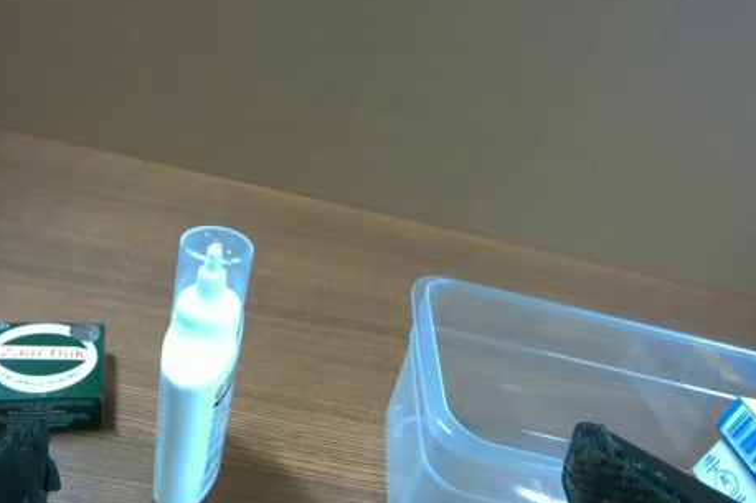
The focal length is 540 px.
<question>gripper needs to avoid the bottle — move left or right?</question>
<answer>Right</answer>
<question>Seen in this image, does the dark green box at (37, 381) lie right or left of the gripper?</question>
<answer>Left</answer>
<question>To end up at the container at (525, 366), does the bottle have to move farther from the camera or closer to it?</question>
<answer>Farther</answer>
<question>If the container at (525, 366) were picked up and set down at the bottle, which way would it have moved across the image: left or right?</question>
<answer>Left</answer>
